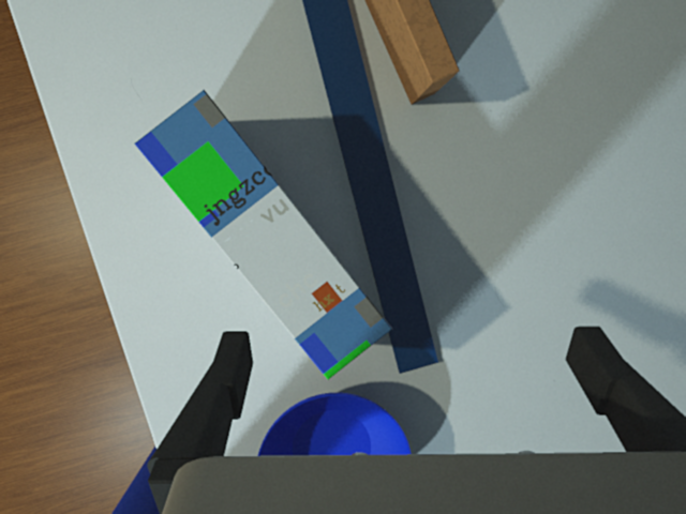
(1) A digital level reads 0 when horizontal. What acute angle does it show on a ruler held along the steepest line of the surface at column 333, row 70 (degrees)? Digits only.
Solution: 0
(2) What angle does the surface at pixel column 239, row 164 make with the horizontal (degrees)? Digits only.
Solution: 0
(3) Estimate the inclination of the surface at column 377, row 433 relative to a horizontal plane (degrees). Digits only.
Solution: 40
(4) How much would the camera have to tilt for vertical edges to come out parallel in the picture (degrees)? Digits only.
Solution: 83
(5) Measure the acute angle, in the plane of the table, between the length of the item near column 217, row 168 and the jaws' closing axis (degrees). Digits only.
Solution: 53
